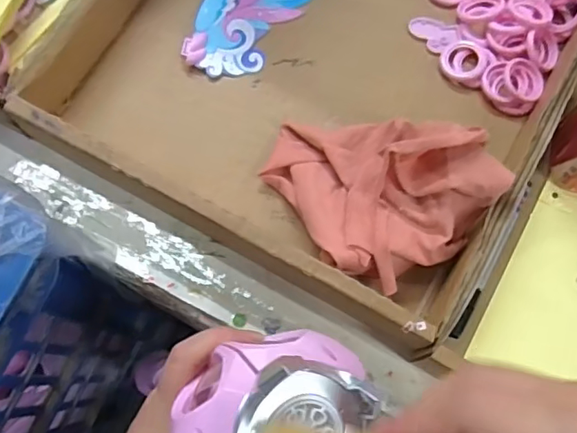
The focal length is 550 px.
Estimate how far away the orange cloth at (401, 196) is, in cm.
40.1
